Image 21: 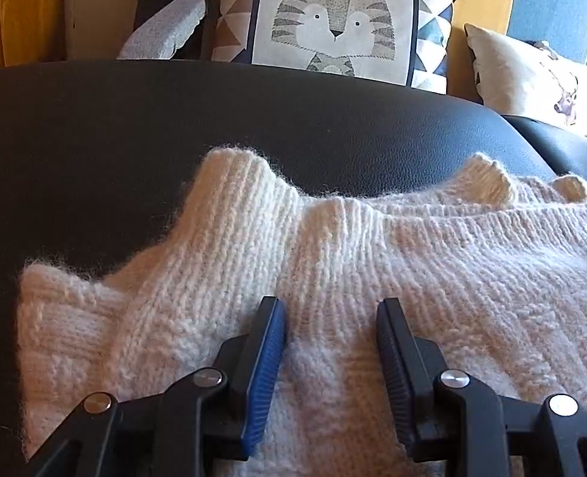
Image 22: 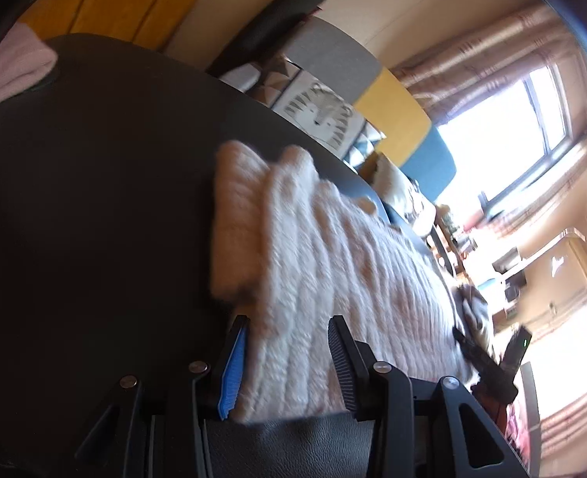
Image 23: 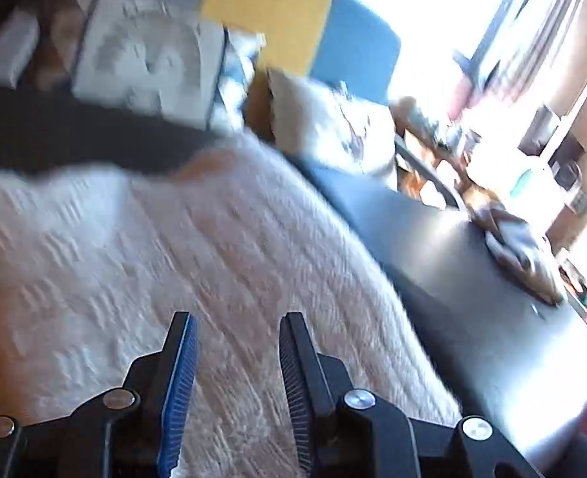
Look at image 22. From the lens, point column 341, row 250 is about 19.8cm away.
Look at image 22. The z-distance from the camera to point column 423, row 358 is 20.4cm.
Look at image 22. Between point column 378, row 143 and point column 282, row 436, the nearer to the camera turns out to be point column 282, row 436.
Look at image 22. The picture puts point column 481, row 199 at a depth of 147.7cm.
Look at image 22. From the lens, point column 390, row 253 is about 25.1cm away.
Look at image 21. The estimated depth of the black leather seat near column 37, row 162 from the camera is 18.9cm.
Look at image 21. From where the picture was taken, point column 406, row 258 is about 14.0cm away.
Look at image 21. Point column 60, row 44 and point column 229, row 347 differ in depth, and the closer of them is point column 229, row 347.
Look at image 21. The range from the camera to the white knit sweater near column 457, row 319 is 11.8cm.
